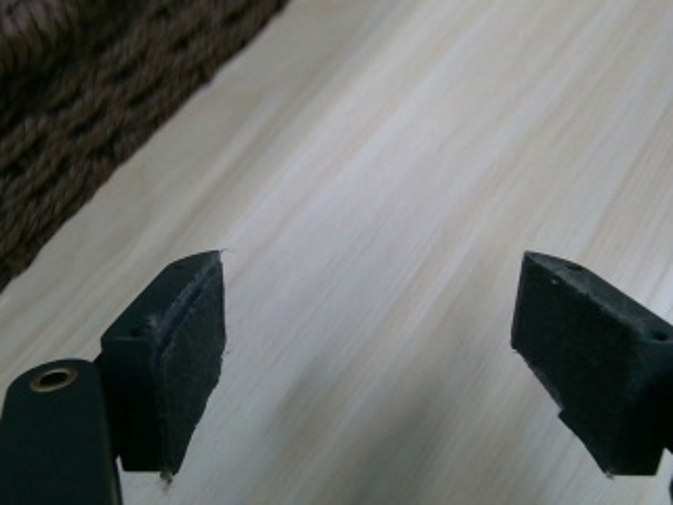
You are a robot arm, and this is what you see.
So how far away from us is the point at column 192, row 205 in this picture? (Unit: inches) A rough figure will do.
About 6 in.

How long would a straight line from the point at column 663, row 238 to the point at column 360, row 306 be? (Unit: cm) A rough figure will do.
About 10 cm.

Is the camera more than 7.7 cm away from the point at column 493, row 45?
Yes.

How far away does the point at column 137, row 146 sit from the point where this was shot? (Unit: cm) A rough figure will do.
About 17 cm.

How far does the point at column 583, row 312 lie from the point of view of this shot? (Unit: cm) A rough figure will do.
About 8 cm.

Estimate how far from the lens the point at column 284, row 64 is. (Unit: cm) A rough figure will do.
About 19 cm.

